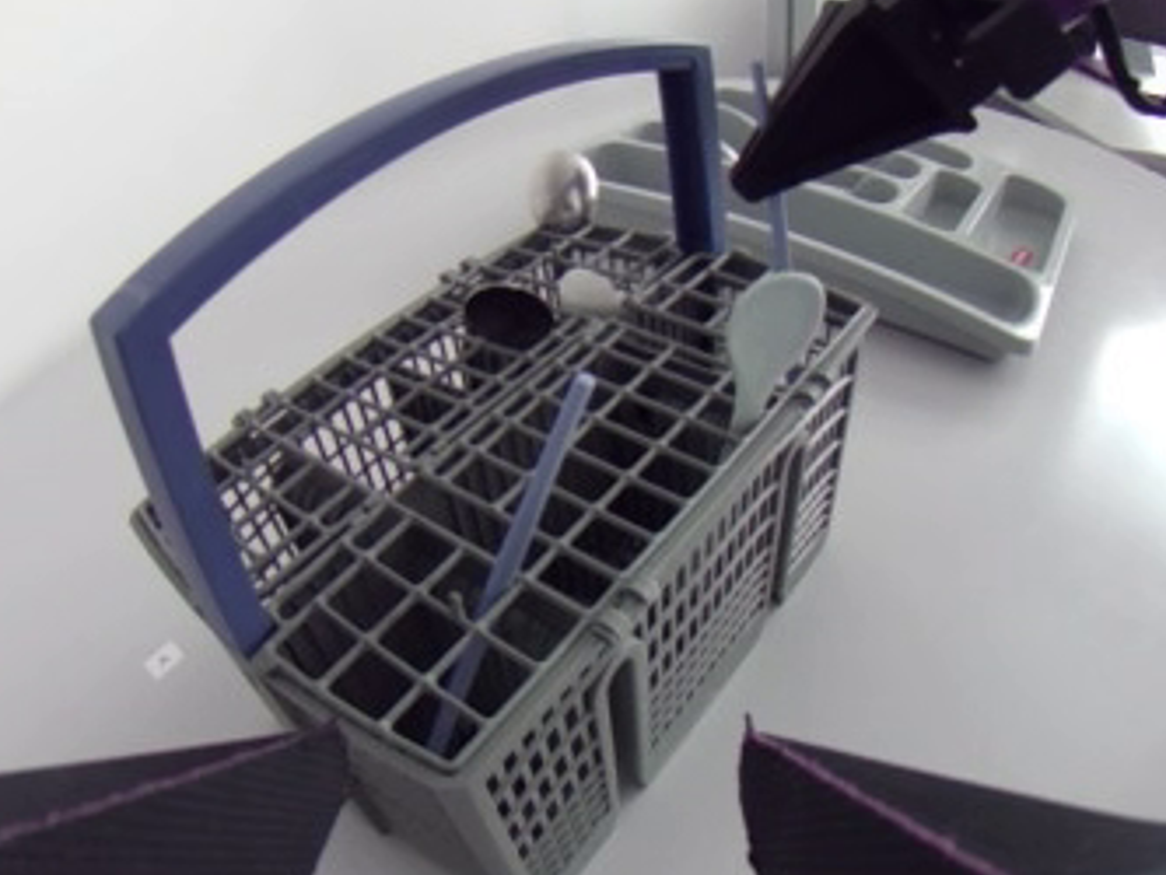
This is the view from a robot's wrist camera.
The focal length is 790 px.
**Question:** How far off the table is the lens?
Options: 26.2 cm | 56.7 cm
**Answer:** 26.2 cm

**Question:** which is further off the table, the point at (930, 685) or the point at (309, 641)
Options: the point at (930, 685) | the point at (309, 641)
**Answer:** the point at (309, 641)

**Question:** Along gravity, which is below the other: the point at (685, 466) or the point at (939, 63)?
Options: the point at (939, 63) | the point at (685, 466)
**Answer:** the point at (685, 466)

